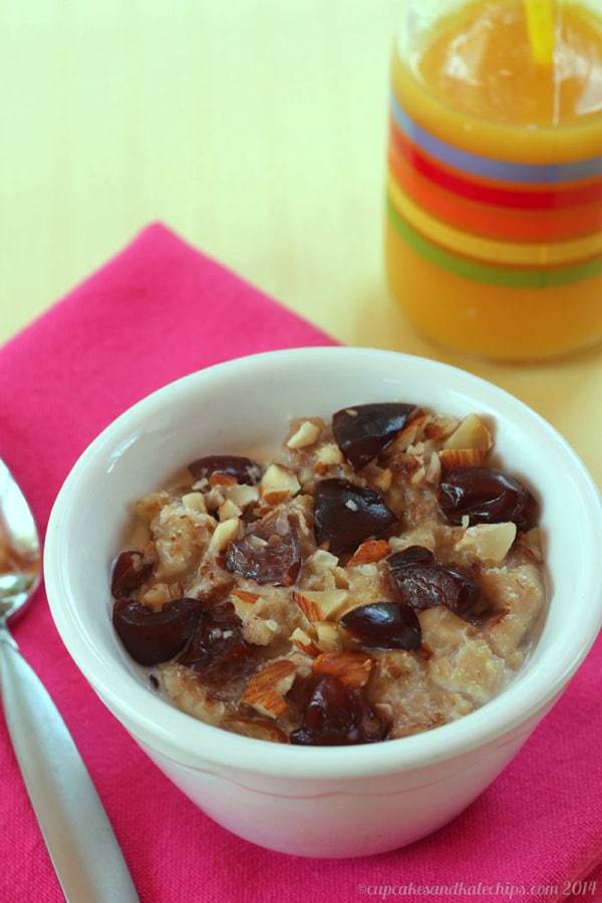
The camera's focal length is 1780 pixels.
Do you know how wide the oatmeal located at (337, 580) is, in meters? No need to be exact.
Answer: roughly 0.09 meters
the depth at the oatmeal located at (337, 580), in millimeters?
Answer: Roughly 380 millimeters.
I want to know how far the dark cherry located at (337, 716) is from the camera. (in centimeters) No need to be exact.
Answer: That's 35 centimeters.
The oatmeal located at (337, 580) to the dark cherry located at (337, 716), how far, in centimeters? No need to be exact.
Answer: It's about 4 centimeters.
